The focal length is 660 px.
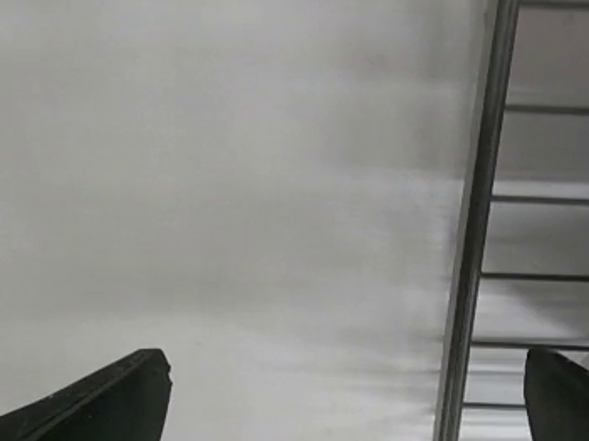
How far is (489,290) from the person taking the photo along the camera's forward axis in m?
0.257

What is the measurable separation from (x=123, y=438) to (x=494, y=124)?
164 millimetres

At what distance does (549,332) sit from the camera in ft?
0.864

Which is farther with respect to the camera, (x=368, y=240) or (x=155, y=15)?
(x=368, y=240)

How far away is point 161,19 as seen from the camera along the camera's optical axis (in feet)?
0.745

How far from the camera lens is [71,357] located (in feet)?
0.967

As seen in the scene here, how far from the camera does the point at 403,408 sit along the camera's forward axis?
0.289 m

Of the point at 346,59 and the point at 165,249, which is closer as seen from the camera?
the point at 346,59

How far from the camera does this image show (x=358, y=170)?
242 mm

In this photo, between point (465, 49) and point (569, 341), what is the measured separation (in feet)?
0.429

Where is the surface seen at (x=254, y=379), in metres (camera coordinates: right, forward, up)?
(-0.018, 0.290, -0.071)

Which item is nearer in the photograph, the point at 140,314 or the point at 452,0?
the point at 452,0

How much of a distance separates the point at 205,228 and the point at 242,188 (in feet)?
0.076

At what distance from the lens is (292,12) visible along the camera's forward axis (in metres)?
0.221

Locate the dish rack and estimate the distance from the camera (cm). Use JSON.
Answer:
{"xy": [470, 299], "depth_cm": 26.0}

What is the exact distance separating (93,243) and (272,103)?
0.093 meters

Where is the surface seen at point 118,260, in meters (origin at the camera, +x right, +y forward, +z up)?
(-0.070, 0.270, -0.017)

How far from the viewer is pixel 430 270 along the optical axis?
0.842ft
